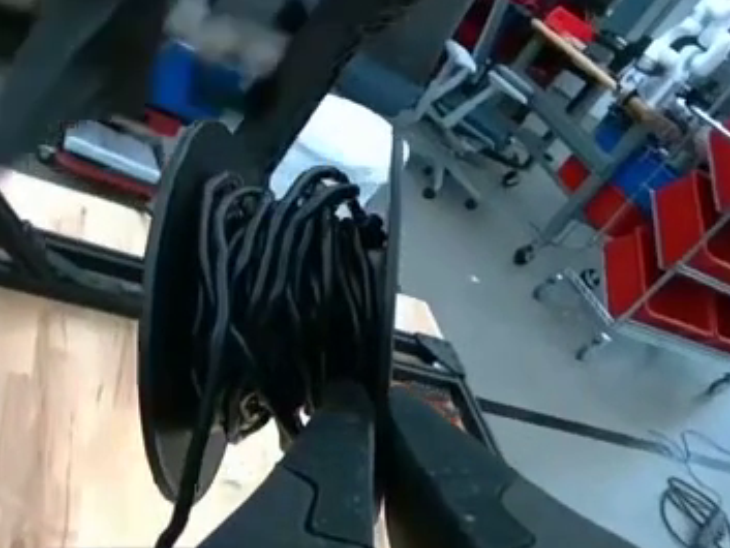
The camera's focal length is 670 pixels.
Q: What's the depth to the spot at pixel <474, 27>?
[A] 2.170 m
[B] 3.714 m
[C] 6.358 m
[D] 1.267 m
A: B
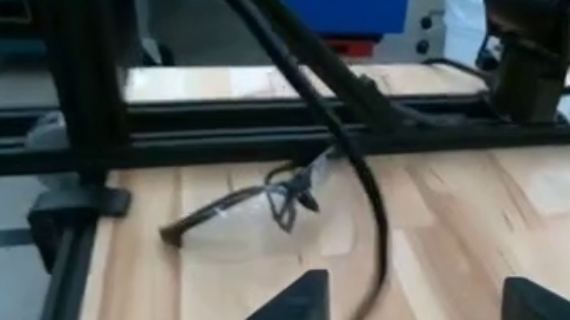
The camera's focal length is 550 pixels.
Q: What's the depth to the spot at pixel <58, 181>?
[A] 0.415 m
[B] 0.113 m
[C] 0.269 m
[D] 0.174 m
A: A
